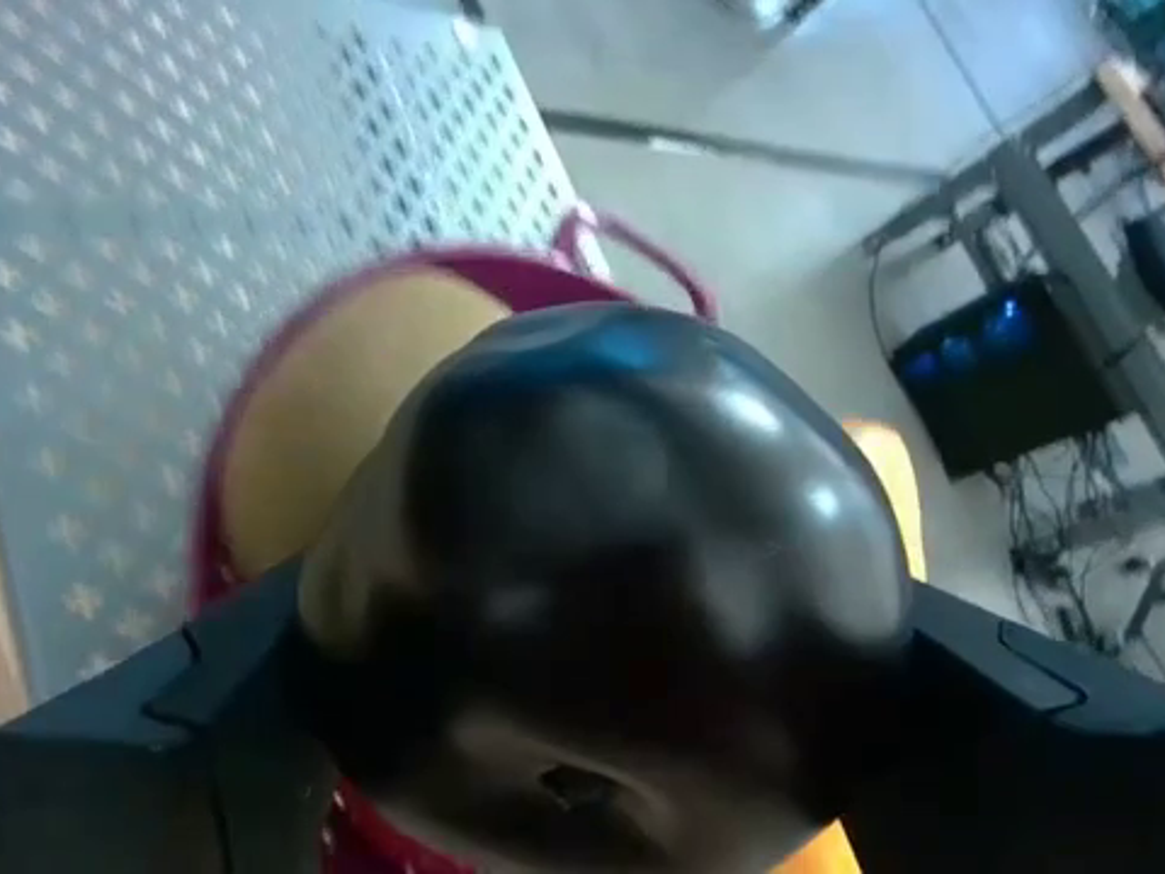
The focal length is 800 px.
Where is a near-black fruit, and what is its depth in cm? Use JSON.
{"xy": [612, 583], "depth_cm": 6.7}
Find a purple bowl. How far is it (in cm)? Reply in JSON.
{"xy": [260, 462], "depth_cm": 12.1}
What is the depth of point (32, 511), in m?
0.17
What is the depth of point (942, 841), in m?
0.07
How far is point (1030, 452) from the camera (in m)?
2.21
